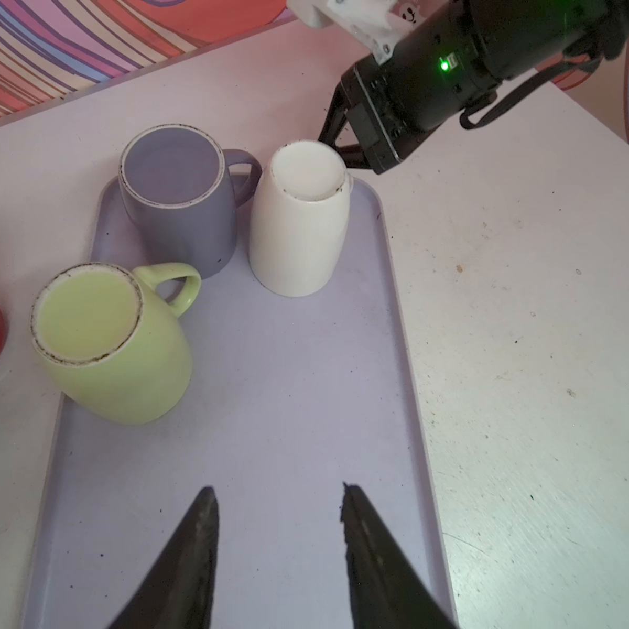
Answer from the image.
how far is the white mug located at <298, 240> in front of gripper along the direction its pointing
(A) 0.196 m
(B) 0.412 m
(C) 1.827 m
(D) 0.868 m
A
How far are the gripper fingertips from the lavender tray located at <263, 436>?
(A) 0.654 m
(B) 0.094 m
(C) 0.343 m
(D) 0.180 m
D
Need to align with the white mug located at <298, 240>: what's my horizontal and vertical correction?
Right by 0.017 m; up by 0.013 m
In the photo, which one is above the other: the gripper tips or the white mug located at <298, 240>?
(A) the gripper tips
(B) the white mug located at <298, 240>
B
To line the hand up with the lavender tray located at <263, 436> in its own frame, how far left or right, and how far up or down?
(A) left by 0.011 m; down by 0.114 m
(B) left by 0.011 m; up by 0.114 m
A
